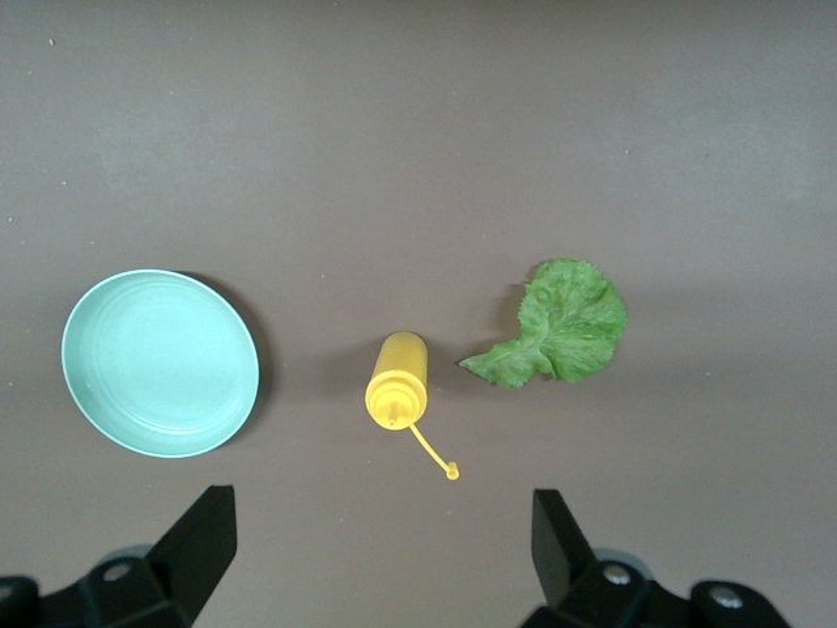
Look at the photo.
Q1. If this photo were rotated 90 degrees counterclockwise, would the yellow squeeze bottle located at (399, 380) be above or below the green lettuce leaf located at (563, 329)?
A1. below

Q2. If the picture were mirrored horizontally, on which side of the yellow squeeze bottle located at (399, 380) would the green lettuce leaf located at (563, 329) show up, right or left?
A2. left

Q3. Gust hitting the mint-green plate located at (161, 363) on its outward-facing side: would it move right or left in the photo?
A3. right

